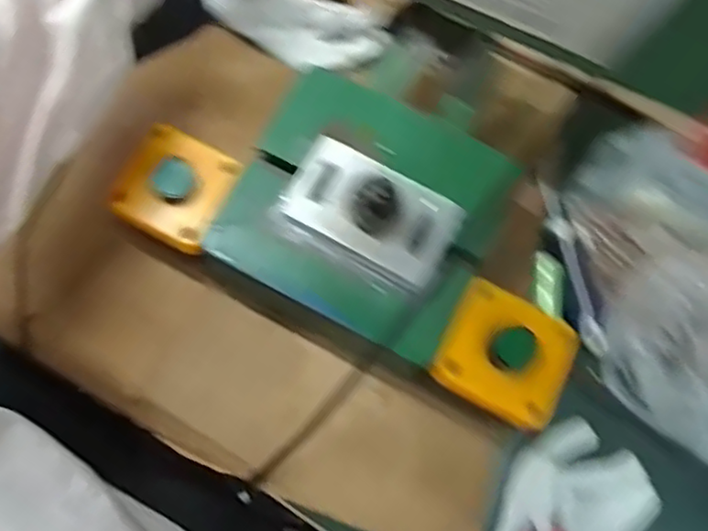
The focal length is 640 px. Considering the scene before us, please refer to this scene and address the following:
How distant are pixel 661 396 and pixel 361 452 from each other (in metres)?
0.20

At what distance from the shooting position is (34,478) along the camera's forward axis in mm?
272

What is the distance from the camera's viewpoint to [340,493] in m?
0.43

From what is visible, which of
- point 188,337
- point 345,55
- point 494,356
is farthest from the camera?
point 345,55

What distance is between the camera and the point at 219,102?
1.609ft

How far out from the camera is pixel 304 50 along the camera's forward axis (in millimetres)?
504

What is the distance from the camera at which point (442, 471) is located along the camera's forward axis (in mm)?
439

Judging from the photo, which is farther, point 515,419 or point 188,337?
point 188,337

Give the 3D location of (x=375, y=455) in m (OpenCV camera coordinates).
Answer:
(0.013, 0.126, 0.438)

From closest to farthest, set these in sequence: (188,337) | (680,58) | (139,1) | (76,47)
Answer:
(680,58) → (76,47) → (139,1) → (188,337)

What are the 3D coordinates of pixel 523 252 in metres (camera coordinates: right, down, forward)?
(0.115, -0.010, 0.464)

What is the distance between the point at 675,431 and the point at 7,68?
1.439 ft

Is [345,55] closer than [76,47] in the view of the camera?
No

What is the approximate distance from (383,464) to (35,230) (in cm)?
28.1

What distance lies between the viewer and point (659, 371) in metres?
0.45

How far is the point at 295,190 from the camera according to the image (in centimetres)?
40.4

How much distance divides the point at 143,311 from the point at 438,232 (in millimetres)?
207

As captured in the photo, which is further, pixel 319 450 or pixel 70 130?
pixel 319 450

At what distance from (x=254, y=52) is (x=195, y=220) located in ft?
0.53

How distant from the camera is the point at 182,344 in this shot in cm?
43.7

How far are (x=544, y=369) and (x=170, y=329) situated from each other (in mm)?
242

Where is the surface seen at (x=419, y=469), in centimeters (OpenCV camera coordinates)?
(4.1, 13.3, 43.9)

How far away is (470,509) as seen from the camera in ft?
1.42
